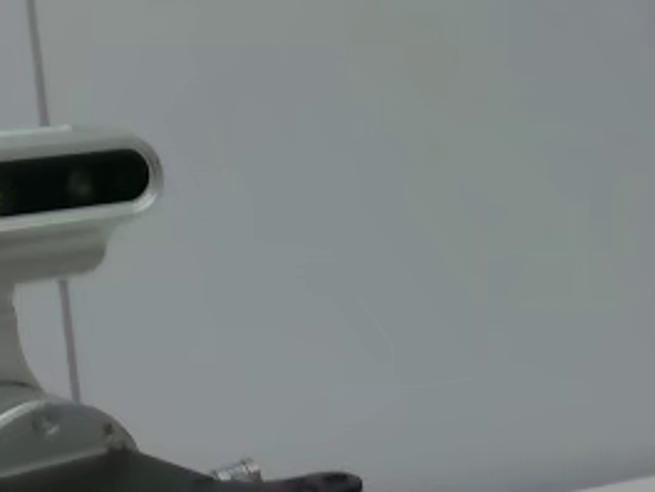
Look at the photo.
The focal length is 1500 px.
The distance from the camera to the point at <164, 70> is 879mm.
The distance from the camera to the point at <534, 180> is 949mm.
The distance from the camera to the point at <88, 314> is 881mm.
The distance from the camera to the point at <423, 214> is 931mm.
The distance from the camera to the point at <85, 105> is 869mm.
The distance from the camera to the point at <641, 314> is 978mm.
